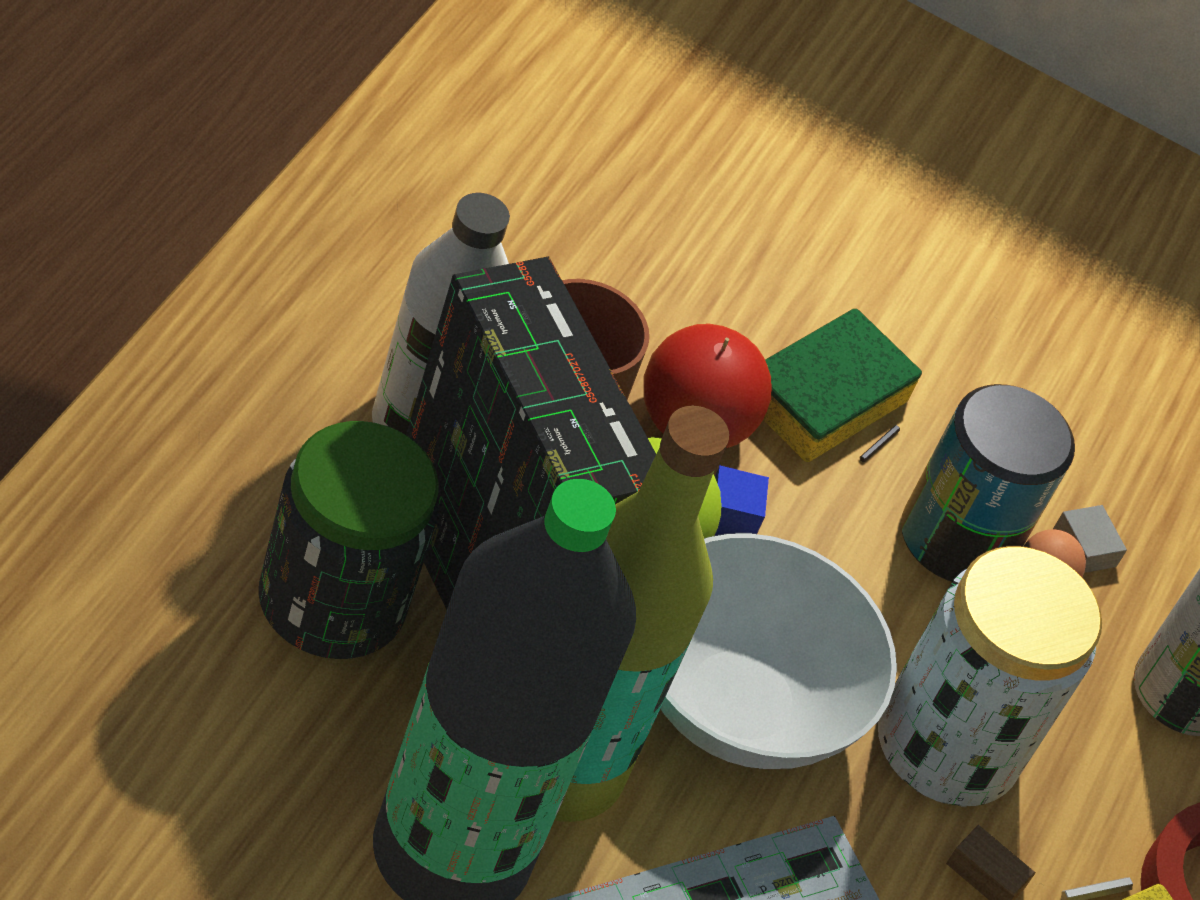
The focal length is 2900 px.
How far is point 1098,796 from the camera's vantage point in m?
1.68

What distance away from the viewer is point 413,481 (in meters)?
1.55

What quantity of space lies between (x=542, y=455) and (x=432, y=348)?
13.4 centimetres

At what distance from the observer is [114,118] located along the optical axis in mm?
2990

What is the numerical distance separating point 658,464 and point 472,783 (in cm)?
18.6

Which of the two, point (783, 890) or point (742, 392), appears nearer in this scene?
point (783, 890)

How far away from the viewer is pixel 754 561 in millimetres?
1675

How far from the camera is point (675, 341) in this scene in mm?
1738

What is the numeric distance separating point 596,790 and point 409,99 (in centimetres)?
54.6

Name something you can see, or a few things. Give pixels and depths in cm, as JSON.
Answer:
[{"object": "bottle", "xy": [507, 704], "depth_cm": 137.5}]

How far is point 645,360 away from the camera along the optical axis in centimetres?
180.7

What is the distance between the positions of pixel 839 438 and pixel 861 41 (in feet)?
1.23

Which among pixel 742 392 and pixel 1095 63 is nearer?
pixel 742 392

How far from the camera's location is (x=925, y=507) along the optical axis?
1730mm

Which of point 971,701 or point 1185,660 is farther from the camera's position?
point 1185,660

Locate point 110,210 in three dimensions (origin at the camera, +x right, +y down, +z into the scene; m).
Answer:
(-0.492, -0.241, 2.911)

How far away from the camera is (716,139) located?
76.50 inches

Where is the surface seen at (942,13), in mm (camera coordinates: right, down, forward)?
(245, -312, 2070)
